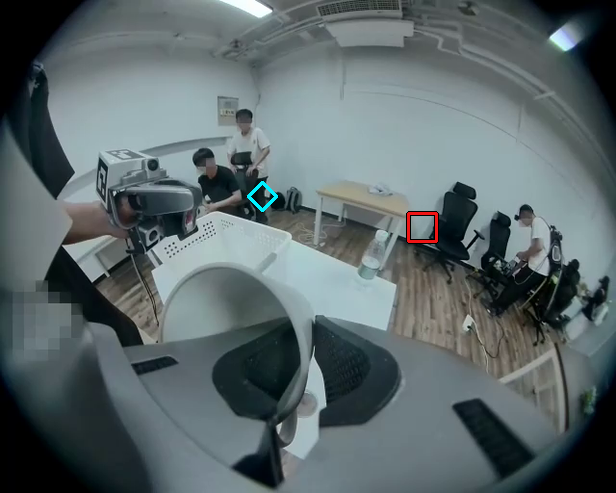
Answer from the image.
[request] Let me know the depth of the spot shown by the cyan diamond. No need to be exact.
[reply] Close to 2.1 metres.
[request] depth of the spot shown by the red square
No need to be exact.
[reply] Approximately 2.0 metres.
